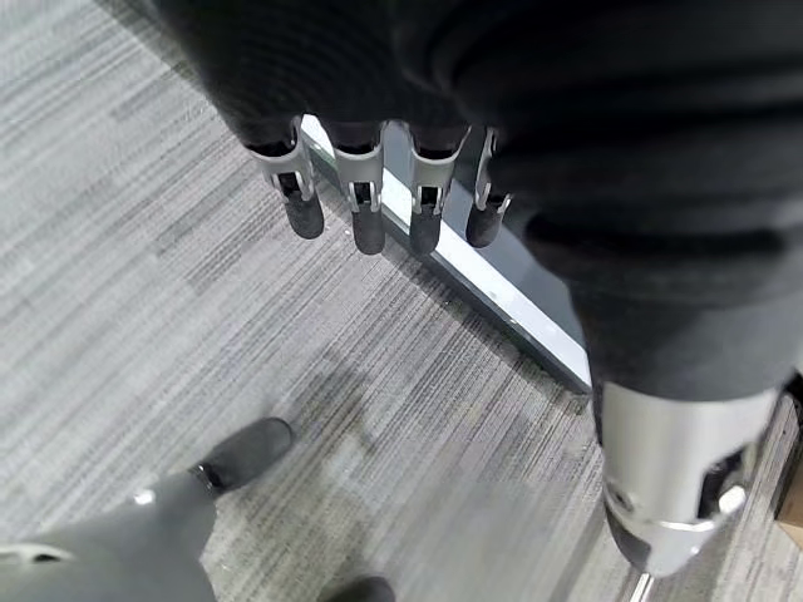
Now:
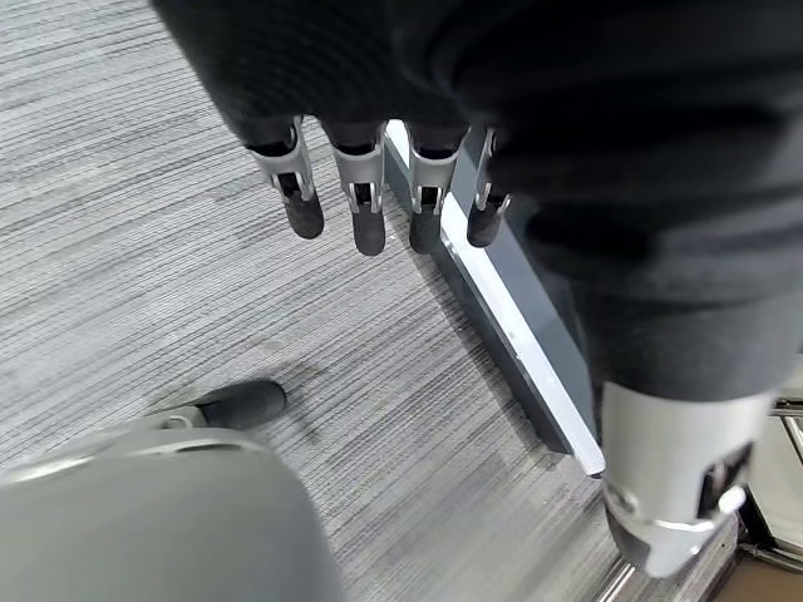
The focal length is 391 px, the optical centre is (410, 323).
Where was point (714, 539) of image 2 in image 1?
[773, 431]
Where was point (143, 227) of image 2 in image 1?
[95, 306]
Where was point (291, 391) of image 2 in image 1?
[294, 420]
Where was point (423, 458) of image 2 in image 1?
[447, 443]
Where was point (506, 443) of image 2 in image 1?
[527, 401]
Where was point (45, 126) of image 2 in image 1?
out of view
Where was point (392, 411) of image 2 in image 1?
[401, 407]
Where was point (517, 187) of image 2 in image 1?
on the gripper
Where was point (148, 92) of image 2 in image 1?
[54, 170]
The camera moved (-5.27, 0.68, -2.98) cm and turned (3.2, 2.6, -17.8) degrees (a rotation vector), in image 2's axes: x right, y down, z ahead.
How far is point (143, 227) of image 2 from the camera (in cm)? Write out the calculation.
In image 1: (95, 306)
Lens distortion: small
With the camera's turn undone = (95, 306) rotated by (-3.2, -2.6, 17.8) degrees = (85, 226)
Shift in x = 85 − 143 = -58 px
Pixels from centre = 85 − 410 = -325 px
Depth = (focal length × move right − pixels from centre × move ahead) / shift = (391 × (-5.27) − (-325) × (-2.98)) / (-58) = (-2060.57 − 968.5) / (-58) = -3029.07 / (-58) = 52.2 cm
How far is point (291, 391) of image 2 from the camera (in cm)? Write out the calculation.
In image 1: (294, 420)
Lens distortion: small
With the camera's turn undone = (294, 420) rotated by (-3.2, -2.6, 17.8) degrees = (245, 401)
Shift in x = 245 − 291 = -46 px
Pixels from centre = 245 − 410 = -165 px
Depth = (focal length × move right − pixels from centre × move ahead) / shift = (391 × (-5.27) − (-165) × (-2.98)) / (-46) = (-2060.57 − 491.7) / (-46) = -2552.27 / (-46) = 55.5 cm
